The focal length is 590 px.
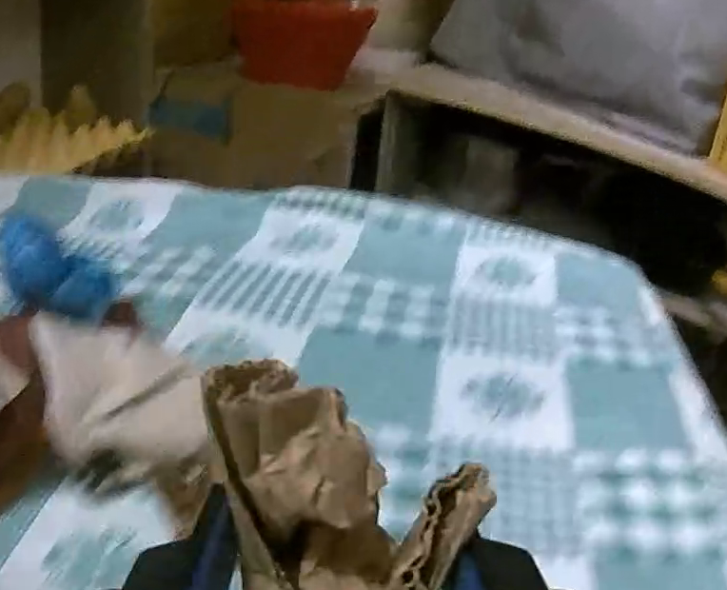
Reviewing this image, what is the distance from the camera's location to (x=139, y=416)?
24.1 centimetres

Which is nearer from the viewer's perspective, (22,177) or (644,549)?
(644,549)

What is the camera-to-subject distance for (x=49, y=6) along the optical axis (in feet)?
2.665

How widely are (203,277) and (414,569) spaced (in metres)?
0.324

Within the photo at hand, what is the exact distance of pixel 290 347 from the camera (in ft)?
1.113

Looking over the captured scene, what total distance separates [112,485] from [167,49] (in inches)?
31.69

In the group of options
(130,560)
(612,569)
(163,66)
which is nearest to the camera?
(130,560)

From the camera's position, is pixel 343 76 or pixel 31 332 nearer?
pixel 31 332

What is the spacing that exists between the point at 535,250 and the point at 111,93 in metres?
0.702

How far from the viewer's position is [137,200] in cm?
47.0

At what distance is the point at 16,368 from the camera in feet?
0.709

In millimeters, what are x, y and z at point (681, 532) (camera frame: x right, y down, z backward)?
(161, 114, -244)

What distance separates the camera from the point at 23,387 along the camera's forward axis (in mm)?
206

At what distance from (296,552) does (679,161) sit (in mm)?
761

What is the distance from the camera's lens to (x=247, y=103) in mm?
778

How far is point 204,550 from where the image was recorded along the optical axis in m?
0.089

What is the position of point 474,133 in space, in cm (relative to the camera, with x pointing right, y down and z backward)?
(17.5, -25.4, -88.8)

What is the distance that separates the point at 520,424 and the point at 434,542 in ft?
0.718

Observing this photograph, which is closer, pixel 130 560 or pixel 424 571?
pixel 424 571

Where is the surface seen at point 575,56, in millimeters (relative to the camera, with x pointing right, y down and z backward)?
(311, -353, -772)

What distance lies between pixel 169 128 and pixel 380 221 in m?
0.512

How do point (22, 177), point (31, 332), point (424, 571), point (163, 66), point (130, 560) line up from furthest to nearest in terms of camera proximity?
point (163, 66) > point (22, 177) > point (31, 332) > point (130, 560) > point (424, 571)

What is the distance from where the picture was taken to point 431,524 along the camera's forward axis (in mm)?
99
